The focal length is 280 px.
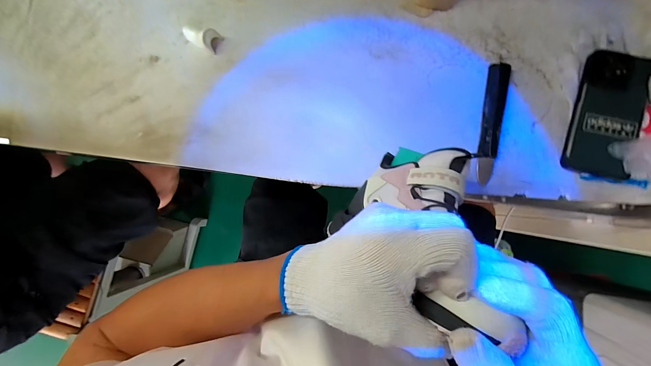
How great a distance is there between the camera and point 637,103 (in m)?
0.36

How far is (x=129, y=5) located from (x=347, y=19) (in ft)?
1.12

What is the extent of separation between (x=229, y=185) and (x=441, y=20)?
0.92 meters

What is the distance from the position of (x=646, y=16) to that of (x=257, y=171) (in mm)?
570

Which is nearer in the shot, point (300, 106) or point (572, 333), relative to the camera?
point (572, 333)

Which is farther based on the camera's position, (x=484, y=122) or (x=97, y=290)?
(x=97, y=290)

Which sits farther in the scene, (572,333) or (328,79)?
(328,79)

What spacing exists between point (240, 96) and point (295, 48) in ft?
0.35

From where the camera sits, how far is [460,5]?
0.40 m

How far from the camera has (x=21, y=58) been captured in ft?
1.43

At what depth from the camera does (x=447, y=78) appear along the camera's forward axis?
1.297 feet

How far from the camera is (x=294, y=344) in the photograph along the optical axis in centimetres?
23.3

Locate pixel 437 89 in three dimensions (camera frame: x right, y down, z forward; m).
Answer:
(0.160, -0.135, 0.395)

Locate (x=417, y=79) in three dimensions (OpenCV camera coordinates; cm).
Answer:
(13.2, -15.0, 39.7)

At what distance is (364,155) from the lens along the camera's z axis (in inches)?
15.69

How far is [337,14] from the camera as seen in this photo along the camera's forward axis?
40.6 cm

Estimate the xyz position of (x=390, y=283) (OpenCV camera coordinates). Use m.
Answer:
(0.044, 0.069, 0.188)

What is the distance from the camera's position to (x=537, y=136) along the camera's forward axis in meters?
0.39

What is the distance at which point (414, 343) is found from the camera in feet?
0.65

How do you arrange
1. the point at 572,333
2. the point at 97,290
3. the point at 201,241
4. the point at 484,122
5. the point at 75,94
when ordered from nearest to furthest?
the point at 572,333, the point at 484,122, the point at 75,94, the point at 97,290, the point at 201,241

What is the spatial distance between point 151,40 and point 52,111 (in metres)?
0.19

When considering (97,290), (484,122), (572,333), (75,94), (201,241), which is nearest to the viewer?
(572,333)

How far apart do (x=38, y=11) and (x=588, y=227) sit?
3.297ft
